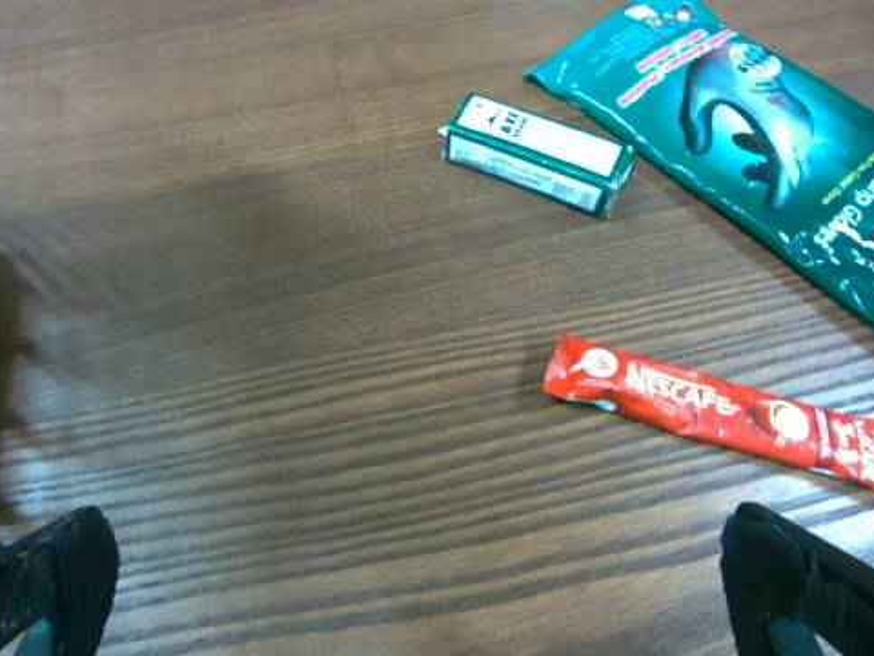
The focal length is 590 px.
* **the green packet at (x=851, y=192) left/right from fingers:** right by 8.8 in
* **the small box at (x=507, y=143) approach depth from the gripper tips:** 9.5 in
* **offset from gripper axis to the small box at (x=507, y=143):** right by 1.7 in, then up by 1.0 in
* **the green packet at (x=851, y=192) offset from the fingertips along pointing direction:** 9.3 in
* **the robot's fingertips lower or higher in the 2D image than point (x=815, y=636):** higher
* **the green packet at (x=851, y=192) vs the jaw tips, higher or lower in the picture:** higher
